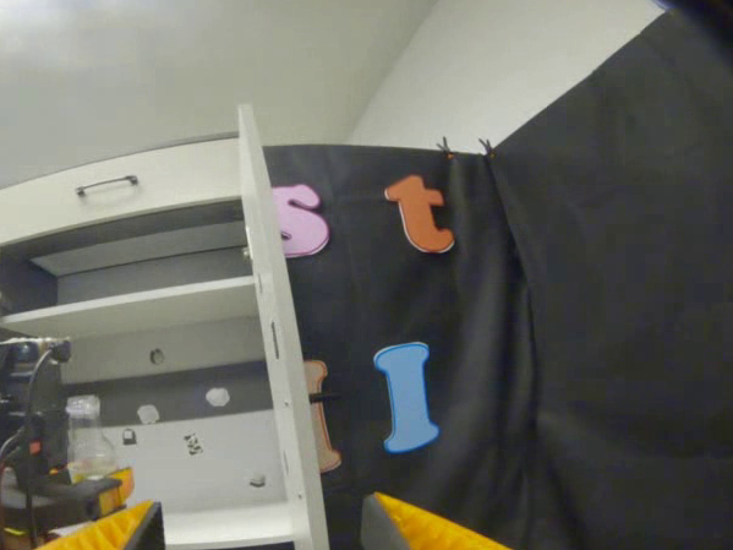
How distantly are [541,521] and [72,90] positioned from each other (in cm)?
290.9

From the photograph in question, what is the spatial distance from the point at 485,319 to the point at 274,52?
180.1cm

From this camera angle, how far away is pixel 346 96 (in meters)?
2.283

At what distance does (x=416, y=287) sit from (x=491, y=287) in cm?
24.4

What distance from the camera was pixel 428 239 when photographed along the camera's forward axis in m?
1.140

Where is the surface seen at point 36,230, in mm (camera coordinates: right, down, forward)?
(-553, -119, 500)

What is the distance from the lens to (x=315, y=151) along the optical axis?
1161 mm

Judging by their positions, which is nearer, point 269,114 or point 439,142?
point 439,142

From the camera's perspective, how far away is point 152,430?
0.682 m

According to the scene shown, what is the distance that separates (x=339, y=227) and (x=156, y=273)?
0.501 meters

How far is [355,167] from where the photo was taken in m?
1.175

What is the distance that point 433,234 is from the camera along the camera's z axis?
115.3 centimetres

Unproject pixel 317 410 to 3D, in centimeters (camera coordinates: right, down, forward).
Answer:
(-10.8, 36.6, 88.0)

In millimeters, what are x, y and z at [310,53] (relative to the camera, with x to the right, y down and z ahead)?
(-191, -1398, 1842)

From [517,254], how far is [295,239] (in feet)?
2.332

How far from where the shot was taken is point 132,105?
1756 mm

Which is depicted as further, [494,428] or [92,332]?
[494,428]

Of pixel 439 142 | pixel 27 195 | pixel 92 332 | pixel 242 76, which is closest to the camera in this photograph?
pixel 27 195

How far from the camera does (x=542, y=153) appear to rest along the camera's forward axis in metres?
1.135

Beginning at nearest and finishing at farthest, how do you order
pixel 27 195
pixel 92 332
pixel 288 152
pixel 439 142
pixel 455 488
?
pixel 27 195 < pixel 92 332 < pixel 455 488 < pixel 288 152 < pixel 439 142

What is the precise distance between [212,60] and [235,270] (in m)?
1.601

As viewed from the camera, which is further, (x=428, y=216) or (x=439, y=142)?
(x=439, y=142)

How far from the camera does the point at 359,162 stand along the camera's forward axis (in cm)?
118.8
